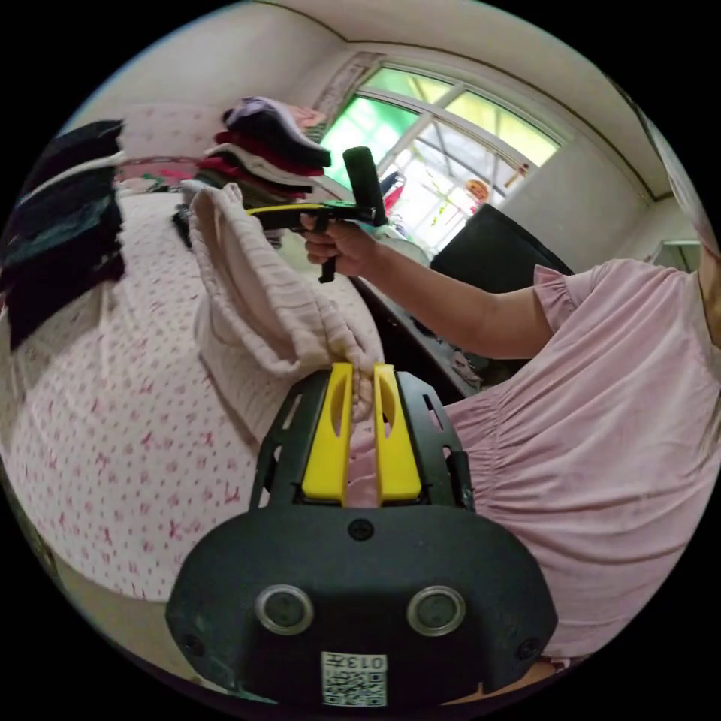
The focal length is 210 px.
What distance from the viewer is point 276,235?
0.669 meters
